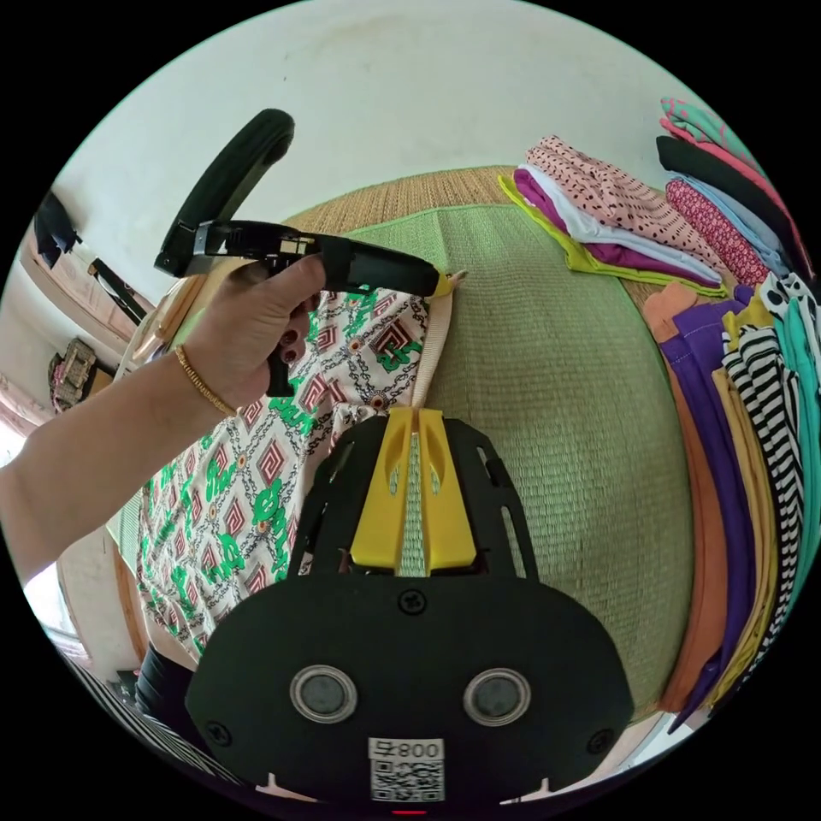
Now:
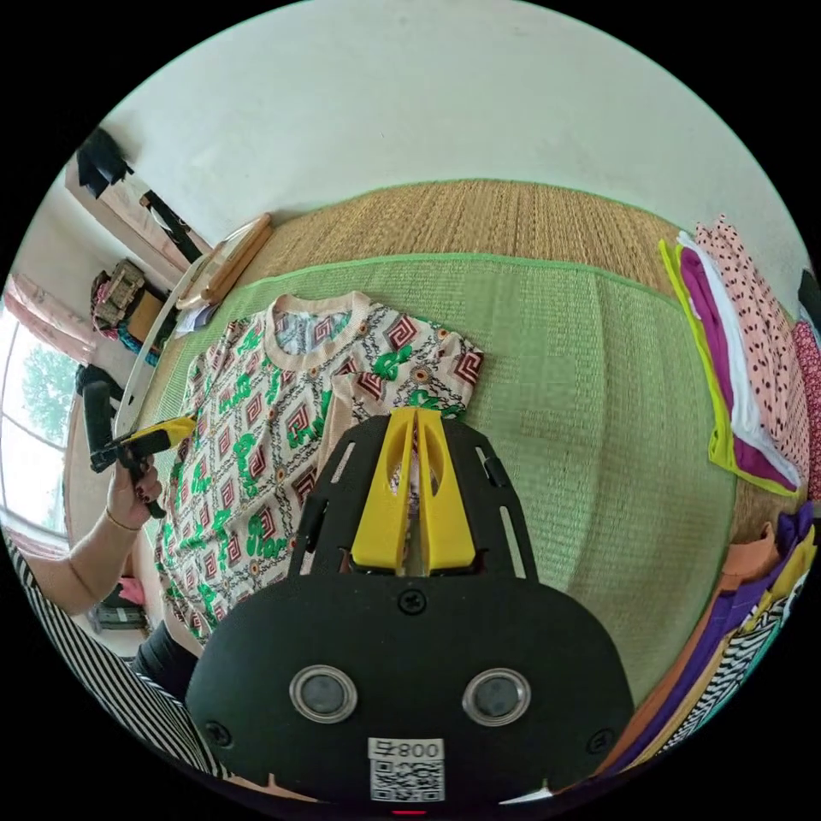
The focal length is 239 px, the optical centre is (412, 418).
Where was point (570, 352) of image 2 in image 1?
[422, 254]
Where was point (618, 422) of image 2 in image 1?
[468, 274]
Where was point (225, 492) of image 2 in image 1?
[189, 463]
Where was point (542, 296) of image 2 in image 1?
[400, 236]
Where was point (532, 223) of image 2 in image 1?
[395, 202]
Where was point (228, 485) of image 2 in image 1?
[192, 455]
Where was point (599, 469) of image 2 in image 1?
[460, 302]
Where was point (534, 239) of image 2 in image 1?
[396, 210]
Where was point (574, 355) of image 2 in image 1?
[424, 254]
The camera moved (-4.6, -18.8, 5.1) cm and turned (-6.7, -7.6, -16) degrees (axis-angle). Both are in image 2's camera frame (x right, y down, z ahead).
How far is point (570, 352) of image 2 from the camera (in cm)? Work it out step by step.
Same point in image 1: (422, 254)
Lens distortion: too large to triangulate
Estimated depth ≈ 22.0 cm
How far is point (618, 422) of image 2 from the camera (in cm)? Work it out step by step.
Same point in image 1: (468, 274)
Lens distortion: too large to triangulate
Estimated depth ≈ 18.6 cm
